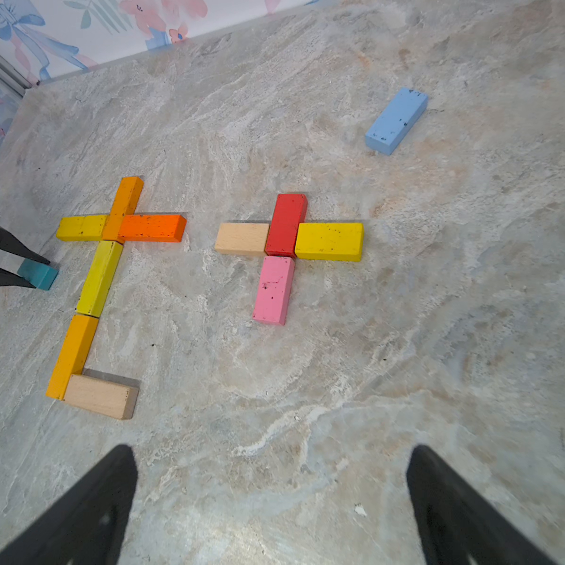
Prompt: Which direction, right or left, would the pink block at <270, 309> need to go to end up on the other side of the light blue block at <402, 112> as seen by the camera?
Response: right

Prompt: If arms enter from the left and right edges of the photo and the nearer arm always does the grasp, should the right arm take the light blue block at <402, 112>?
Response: yes

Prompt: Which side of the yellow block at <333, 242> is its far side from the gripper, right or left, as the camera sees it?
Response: right

